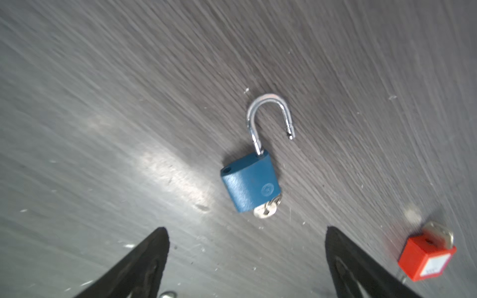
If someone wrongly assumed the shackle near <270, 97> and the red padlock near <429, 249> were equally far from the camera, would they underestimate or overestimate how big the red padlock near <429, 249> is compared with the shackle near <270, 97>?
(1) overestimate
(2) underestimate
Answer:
2
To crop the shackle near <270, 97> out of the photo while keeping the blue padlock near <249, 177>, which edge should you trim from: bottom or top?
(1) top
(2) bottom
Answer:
1
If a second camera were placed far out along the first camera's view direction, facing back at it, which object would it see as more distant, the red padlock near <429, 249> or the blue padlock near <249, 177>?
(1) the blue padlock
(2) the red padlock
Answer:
1
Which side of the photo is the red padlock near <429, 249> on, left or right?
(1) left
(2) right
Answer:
2
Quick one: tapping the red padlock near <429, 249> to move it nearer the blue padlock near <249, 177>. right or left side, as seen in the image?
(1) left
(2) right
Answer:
2
